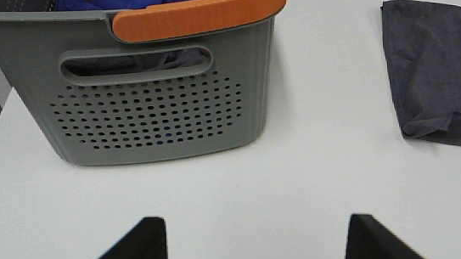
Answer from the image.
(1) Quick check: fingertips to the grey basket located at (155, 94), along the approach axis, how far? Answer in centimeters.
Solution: 25.8cm
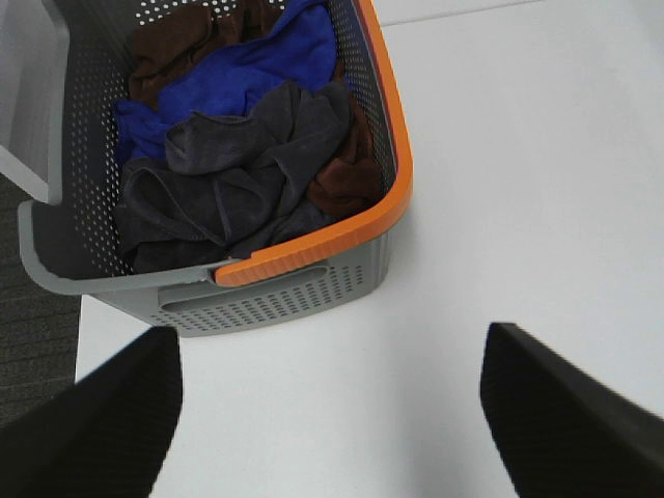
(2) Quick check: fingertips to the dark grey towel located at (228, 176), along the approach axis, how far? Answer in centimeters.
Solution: 35.1cm
